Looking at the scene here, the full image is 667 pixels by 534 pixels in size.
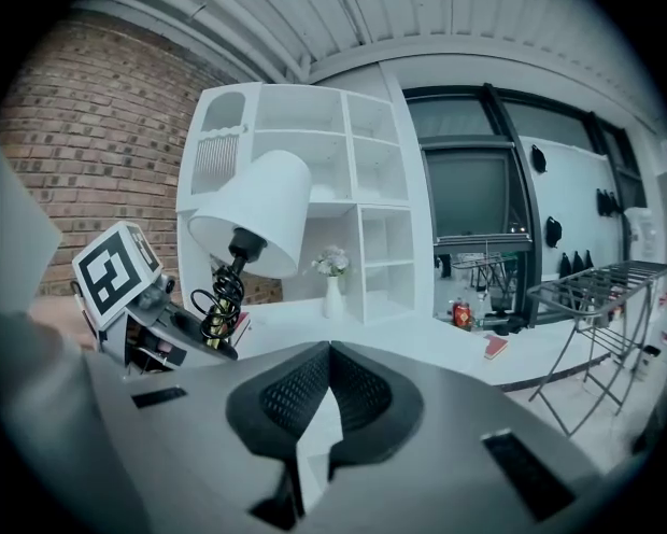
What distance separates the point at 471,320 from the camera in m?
1.011

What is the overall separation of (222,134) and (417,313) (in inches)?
45.68

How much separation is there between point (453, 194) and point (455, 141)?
43.9 centimetres

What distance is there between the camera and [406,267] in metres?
0.762

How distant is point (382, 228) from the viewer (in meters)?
0.895

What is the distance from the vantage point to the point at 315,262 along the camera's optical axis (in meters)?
0.765

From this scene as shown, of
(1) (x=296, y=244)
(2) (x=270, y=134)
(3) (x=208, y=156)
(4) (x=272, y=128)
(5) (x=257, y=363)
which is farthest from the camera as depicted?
(4) (x=272, y=128)

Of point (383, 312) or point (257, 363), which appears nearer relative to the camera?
point (257, 363)

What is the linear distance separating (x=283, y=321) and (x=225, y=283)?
614mm

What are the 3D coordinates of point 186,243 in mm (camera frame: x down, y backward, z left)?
(-88, -504, 574)

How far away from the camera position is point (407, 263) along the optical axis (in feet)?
2.311

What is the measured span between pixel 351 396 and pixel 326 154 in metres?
0.914

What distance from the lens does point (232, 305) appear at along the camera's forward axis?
0.169 metres

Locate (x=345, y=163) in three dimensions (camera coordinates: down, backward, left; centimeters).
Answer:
(-44.8, -62.7, -5.3)

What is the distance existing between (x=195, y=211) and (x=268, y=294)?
0.833 m

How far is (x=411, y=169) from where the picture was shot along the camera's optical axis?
2.559 ft

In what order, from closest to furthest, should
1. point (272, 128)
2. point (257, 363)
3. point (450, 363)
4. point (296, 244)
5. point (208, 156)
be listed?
1. point (257, 363)
2. point (296, 244)
3. point (450, 363)
4. point (208, 156)
5. point (272, 128)

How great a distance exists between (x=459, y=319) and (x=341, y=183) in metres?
1.298

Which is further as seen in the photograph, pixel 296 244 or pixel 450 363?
pixel 450 363

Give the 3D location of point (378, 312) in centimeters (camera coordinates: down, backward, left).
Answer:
(21.5, -73.2, -20.9)

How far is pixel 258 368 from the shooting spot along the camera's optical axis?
68 mm

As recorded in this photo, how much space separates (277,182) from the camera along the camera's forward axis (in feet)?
0.590

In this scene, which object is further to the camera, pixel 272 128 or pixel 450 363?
pixel 272 128
